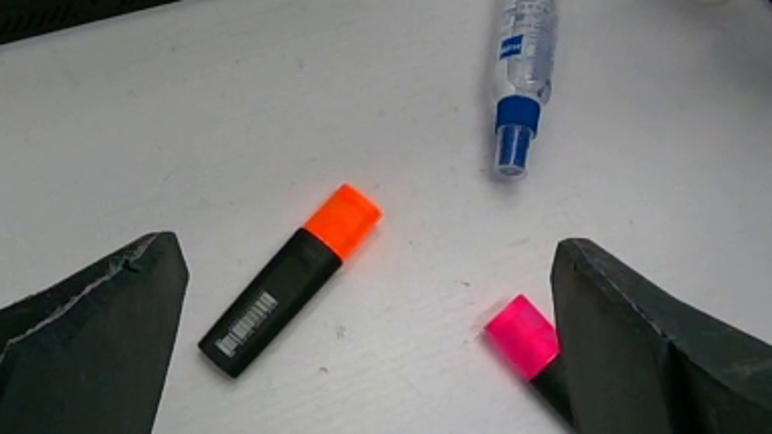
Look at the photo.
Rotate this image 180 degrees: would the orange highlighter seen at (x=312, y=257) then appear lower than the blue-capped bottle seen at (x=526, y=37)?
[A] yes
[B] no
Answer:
B
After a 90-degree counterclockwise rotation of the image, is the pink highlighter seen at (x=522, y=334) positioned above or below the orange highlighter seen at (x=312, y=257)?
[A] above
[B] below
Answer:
A
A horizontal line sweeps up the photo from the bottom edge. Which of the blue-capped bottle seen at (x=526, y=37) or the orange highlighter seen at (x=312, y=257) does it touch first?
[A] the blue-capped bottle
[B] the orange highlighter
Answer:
B
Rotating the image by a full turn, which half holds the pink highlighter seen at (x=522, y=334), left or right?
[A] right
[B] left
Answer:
A
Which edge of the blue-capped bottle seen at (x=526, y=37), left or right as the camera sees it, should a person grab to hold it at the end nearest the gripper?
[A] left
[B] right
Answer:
A
